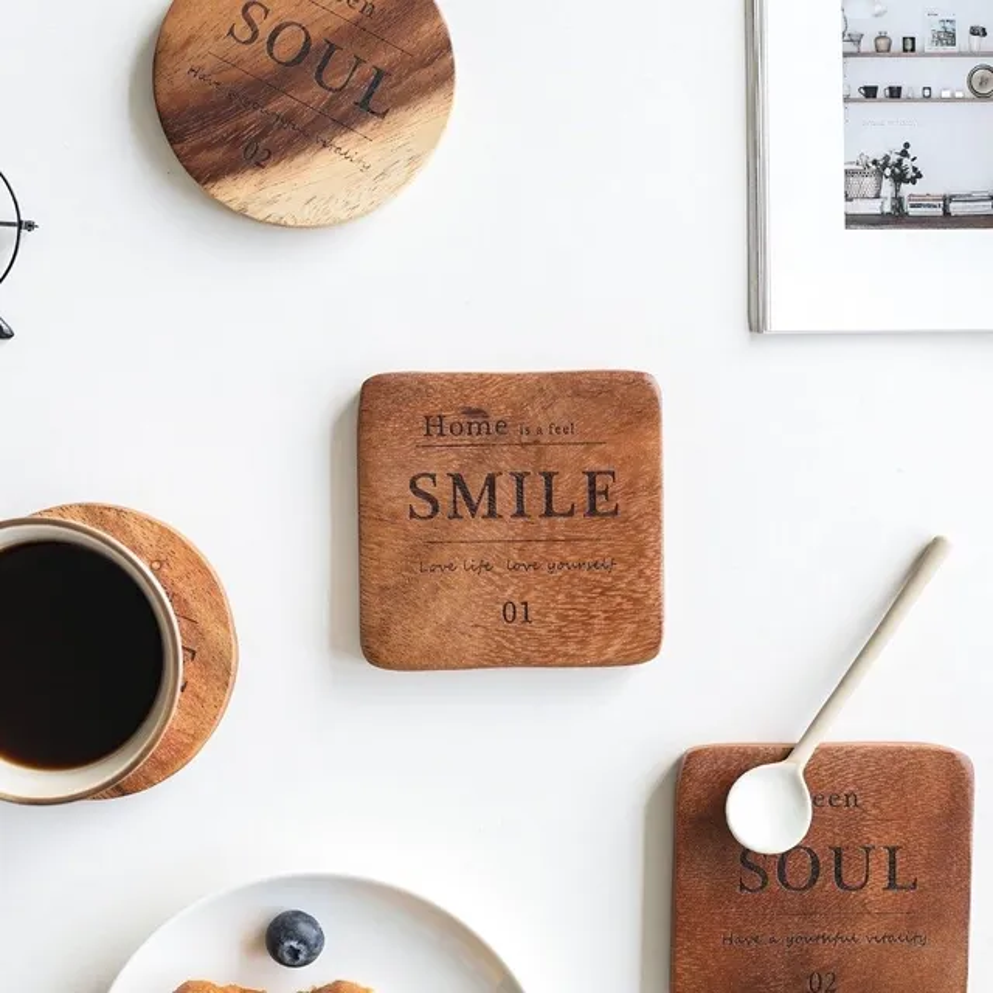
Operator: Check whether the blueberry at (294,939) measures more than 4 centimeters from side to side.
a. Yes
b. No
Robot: b
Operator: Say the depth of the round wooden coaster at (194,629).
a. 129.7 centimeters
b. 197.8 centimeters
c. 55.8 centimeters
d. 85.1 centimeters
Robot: c
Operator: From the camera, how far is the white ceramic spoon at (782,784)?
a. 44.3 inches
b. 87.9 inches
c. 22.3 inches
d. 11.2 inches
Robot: c
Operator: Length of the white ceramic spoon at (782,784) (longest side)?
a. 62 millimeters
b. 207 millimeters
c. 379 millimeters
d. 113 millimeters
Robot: d
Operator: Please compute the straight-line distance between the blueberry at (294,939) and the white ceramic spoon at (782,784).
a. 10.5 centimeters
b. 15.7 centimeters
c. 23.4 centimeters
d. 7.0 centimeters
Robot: b
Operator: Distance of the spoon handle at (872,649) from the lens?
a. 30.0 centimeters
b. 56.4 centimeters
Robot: b
